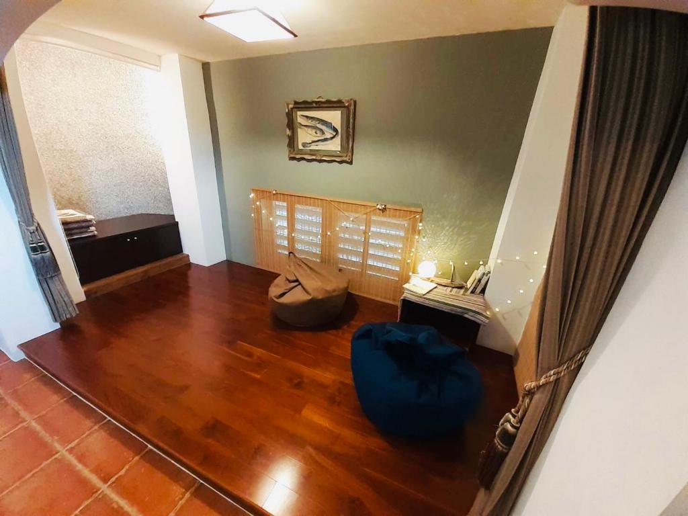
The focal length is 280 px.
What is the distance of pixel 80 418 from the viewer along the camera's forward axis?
1.57 meters

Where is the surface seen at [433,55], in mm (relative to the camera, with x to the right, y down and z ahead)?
(622, -1414, 1930)

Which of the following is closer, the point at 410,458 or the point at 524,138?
the point at 410,458

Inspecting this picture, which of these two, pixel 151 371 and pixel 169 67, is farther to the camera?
pixel 169 67

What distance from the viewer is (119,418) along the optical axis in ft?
4.95

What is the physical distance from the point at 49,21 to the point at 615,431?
345 cm

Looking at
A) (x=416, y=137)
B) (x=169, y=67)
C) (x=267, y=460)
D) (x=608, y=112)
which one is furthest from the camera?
(x=169, y=67)

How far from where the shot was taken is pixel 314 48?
2.23 m

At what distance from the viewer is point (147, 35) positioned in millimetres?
2055

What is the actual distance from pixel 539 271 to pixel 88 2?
3.11 metres

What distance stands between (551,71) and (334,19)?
4.13 feet

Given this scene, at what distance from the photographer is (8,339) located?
6.17 feet

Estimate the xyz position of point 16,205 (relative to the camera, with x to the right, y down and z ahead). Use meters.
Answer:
(-2.08, -0.33, 1.75)

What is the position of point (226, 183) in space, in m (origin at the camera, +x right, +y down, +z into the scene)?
(-1.33, -0.84, 3.13)

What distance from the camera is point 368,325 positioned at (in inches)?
66.8

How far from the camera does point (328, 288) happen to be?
2.22 m

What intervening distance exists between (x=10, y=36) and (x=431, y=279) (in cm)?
265

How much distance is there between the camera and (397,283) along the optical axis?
2594 mm

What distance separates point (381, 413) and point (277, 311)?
117 centimetres

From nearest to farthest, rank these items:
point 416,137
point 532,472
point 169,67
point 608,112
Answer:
point 608,112 < point 532,472 < point 416,137 < point 169,67

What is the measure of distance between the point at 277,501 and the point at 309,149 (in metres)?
2.47

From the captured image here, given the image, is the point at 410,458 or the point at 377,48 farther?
the point at 377,48

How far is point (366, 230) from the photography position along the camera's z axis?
2.57m
